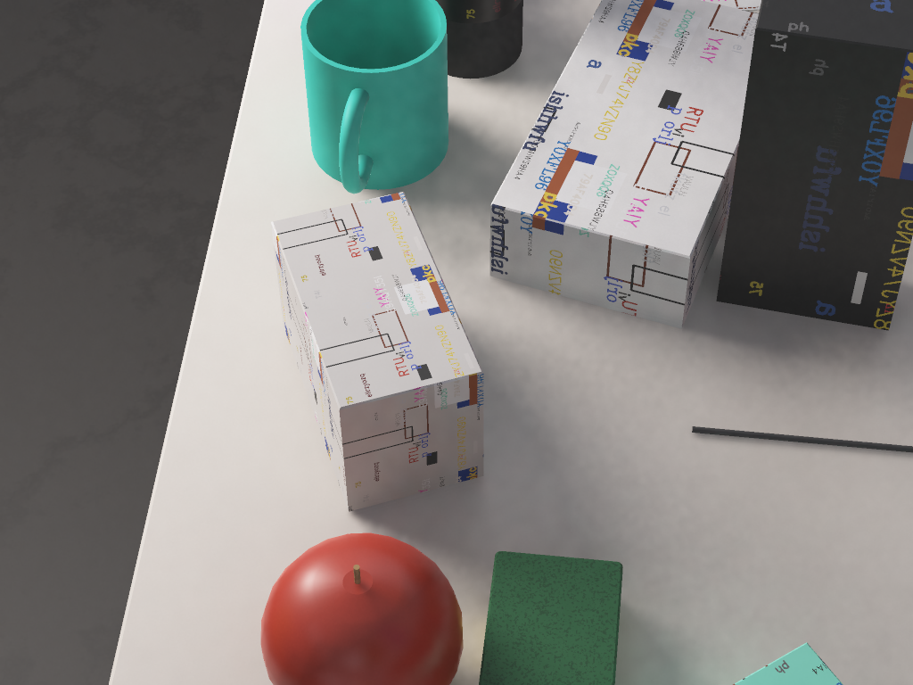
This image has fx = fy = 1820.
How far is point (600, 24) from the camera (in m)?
1.00
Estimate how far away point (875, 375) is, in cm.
89.8
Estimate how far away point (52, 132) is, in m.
2.01
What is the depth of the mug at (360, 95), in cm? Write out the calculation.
Actual span ~ 7.4 cm
Edges: (307, 97), (447, 94)
Apparent span = sqrt((447 - 307)**2 + (97 - 94)**2) = 140 px
Depth = focal length * actual span / apparent span = 1820 * 7.4 / 140 = 96.2 cm
